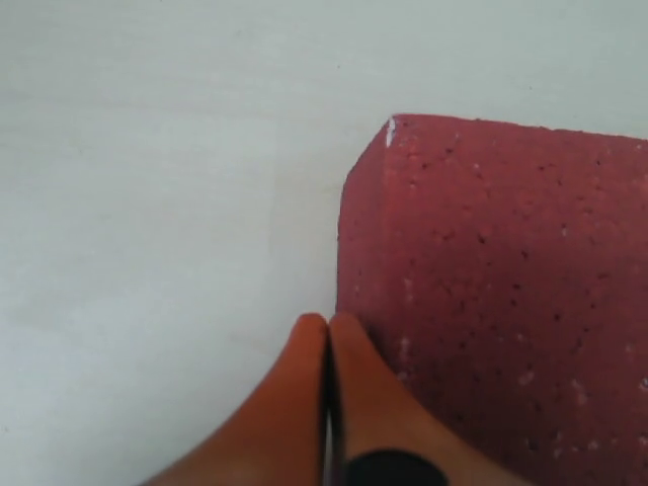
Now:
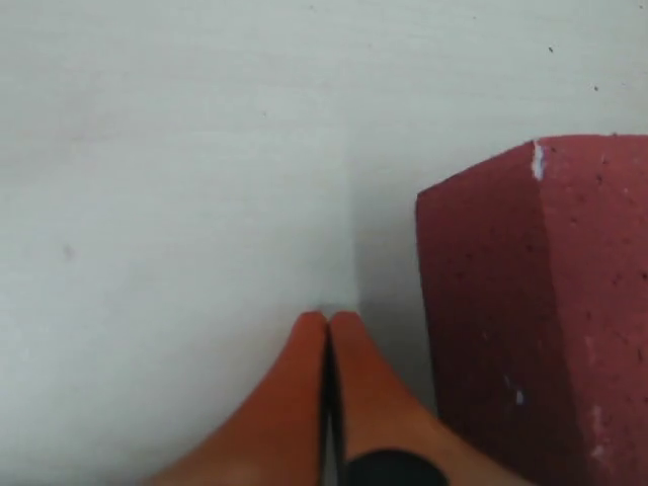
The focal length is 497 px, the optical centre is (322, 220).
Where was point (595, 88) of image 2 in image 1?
out of view
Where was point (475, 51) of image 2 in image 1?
out of view
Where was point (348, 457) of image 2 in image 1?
on the gripper
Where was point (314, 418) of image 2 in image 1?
on the gripper
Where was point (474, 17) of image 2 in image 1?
out of view
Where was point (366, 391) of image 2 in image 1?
on the gripper
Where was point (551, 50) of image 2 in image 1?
out of view
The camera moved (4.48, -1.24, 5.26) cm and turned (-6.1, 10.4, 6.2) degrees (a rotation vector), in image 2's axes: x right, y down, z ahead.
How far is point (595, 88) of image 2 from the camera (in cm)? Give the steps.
Match in image 1: out of view, so can't triangulate
Depth ~ 18.2 cm
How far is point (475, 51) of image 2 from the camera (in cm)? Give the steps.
Match in image 1: out of view, so can't triangulate
Depth ~ 16.5 cm
